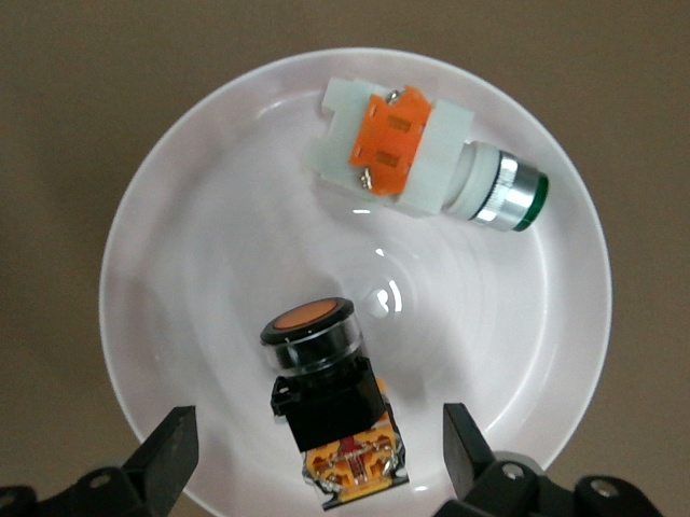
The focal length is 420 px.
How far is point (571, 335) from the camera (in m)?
0.16
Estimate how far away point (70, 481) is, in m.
0.17
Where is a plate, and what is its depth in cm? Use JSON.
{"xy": [485, 318], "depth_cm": 16.7}
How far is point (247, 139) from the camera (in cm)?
15.2
